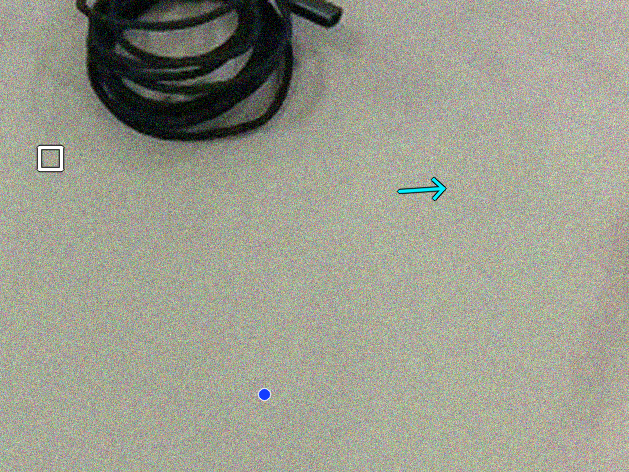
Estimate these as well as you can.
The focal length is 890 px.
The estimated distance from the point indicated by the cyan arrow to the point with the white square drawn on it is 20.1 cm.
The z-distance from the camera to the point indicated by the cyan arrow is 46.0 cm.
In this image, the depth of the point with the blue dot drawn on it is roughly 42.6 cm.
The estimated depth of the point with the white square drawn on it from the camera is 44.5 cm.
